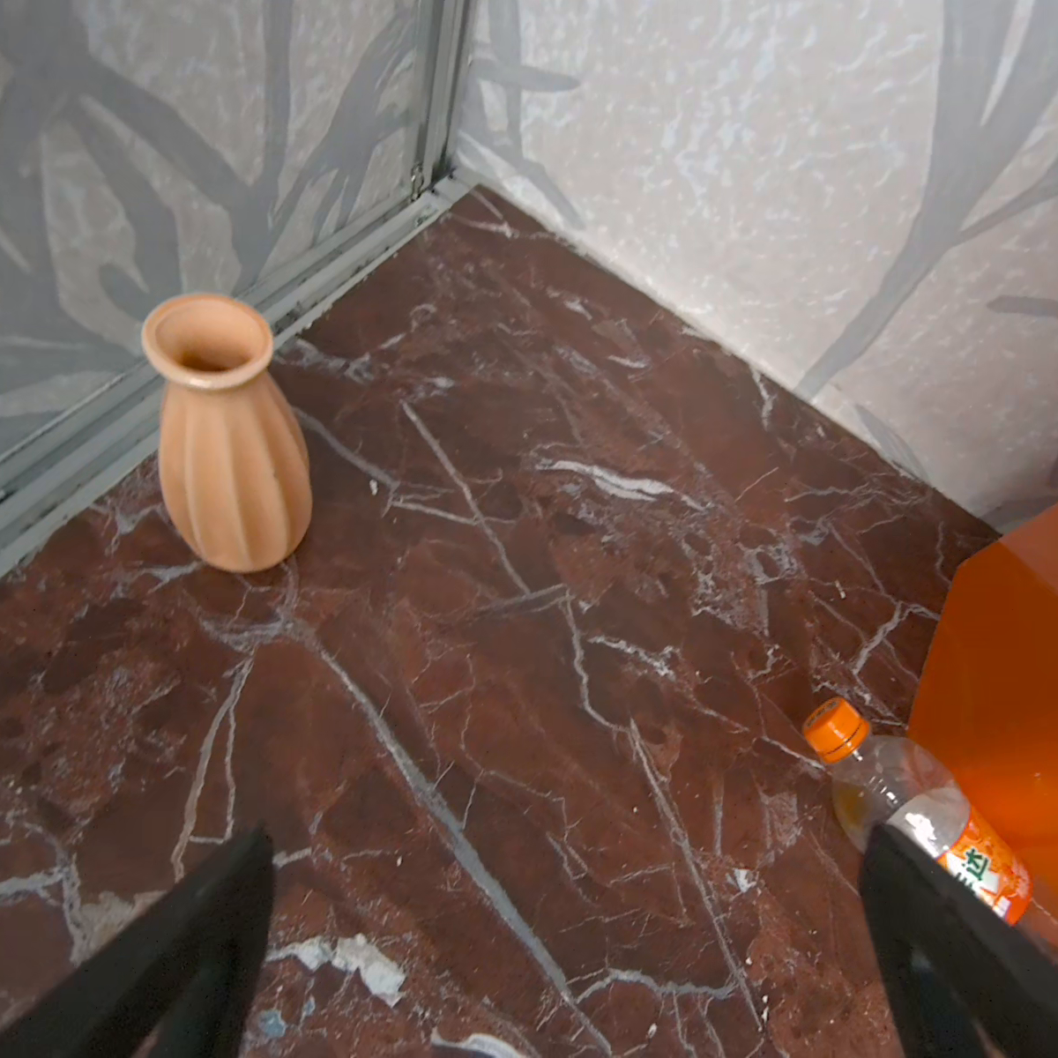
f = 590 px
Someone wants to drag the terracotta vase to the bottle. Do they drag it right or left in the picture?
Right
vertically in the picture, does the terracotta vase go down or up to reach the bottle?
Down
